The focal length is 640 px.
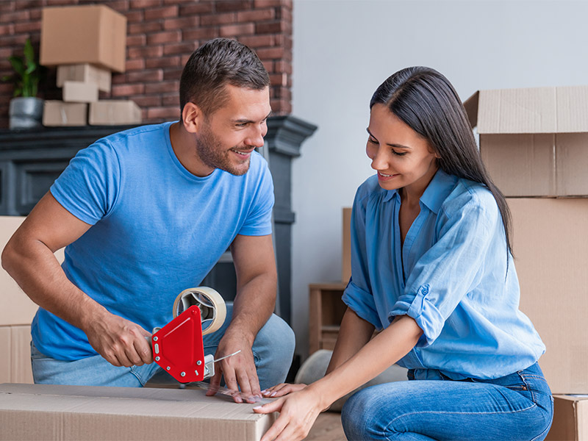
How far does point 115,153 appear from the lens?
1.41m

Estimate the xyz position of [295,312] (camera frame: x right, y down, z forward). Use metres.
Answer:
(0.01, 0.49, 3.38)

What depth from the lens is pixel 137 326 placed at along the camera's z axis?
1149 millimetres

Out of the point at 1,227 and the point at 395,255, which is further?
the point at 1,227

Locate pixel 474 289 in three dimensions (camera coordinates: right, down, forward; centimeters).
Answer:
(34, 13, 119)

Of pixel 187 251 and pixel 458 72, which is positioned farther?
pixel 458 72

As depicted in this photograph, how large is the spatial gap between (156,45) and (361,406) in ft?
9.45

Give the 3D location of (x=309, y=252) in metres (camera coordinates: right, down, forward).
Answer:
(0.08, 0.17, 3.37)

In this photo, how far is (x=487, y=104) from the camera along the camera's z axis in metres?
1.48

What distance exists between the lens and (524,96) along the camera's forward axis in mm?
1468

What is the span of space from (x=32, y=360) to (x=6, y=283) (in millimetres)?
608

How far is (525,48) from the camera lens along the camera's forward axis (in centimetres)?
301

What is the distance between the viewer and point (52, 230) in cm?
133

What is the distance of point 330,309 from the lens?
317 centimetres

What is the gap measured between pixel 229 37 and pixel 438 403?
272cm

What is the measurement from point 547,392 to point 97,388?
2.75 ft

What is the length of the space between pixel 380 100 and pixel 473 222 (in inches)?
11.2

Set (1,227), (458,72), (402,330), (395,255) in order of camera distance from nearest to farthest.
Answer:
(402,330) < (395,255) < (1,227) < (458,72)

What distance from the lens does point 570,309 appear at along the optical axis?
5.03ft

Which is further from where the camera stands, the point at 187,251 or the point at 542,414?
the point at 187,251

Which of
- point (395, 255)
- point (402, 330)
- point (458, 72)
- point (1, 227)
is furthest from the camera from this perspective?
point (458, 72)

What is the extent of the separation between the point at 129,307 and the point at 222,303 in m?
0.47

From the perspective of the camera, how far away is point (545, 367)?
1.54 meters
